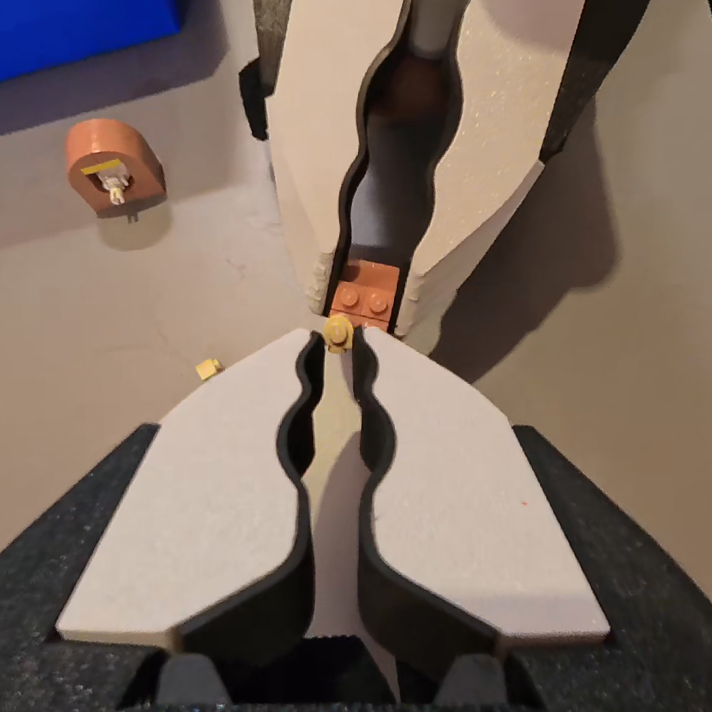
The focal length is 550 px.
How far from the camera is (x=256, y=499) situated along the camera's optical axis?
3.09 inches

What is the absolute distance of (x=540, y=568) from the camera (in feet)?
0.229

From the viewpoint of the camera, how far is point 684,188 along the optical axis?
21.9 centimetres

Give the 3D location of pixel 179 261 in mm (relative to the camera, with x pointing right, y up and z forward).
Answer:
(-75, 39, 229)

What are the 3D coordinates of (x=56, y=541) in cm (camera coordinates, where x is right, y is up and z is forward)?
(-4.1, -2.5, 7.1)

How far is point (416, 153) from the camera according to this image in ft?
0.773

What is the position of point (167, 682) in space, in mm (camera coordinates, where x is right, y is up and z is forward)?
(-20, -34, 55)

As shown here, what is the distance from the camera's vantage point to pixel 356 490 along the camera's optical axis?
0.193 meters

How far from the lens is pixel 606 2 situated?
0.131 metres

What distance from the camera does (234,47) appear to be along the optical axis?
0.263 m

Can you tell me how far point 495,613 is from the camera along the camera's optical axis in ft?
0.210

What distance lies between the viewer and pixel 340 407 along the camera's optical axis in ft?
0.665
